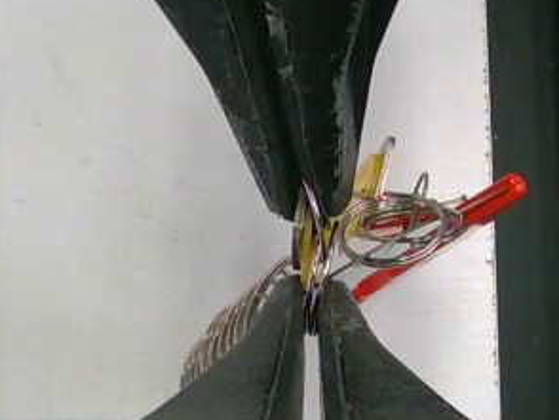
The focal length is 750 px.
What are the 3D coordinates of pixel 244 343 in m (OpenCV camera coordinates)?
(-0.005, 0.019, 0.109)

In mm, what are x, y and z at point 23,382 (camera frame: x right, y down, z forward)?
(-104, 70, 308)

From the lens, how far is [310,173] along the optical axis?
129 mm

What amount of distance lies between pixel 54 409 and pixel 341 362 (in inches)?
9.26

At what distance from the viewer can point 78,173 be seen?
1.052 feet

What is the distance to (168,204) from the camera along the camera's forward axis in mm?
316

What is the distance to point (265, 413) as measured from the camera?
3.29 inches

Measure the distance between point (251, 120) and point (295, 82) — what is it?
0.044ft

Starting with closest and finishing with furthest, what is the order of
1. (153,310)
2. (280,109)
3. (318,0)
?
1. (318,0)
2. (280,109)
3. (153,310)

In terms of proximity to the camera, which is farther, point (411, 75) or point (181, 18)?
point (411, 75)

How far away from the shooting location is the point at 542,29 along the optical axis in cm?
32.3

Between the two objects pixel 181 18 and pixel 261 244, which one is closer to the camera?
pixel 181 18

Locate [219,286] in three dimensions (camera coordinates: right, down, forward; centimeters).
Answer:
(-2.4, 3.1, 30.9)

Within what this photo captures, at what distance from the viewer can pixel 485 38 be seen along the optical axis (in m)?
0.319

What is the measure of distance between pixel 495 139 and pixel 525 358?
0.092m

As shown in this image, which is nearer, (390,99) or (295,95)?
(295,95)

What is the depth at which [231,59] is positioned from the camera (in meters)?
0.109

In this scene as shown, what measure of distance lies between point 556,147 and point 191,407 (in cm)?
26.6

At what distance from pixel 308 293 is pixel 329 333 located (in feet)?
0.087

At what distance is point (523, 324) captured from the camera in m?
0.302

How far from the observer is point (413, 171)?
1.022 ft

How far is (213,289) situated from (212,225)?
0.088ft

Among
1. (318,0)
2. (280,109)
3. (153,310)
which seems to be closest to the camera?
(318,0)
